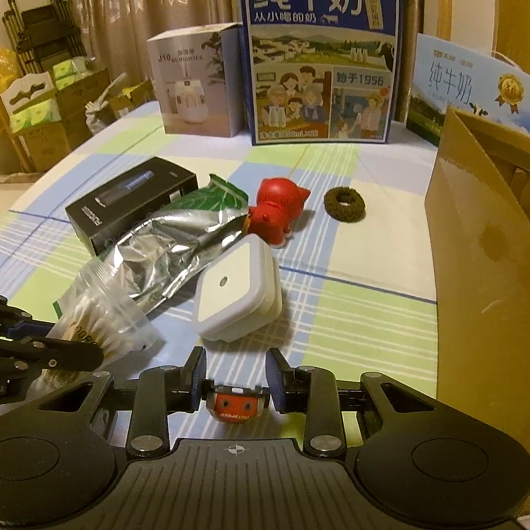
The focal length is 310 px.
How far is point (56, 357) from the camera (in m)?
0.14
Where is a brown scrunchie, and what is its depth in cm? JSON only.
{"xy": [350, 212], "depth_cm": 28.4}
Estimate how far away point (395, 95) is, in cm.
34.7
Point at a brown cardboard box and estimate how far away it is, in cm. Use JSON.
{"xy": [493, 203], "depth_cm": 12.5}
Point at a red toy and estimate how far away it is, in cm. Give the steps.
Pixel: (280, 197)
Endpoints: (256, 201), (294, 219)
Span in pixels = √((294 − 256)² + (219 − 201)²) = 42 px
True span ≈ 3.9 cm
Distance = focal length × true span / span in pixels = 310 × 3.9 / 42 = 28.8 cm
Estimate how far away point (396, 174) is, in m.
0.35
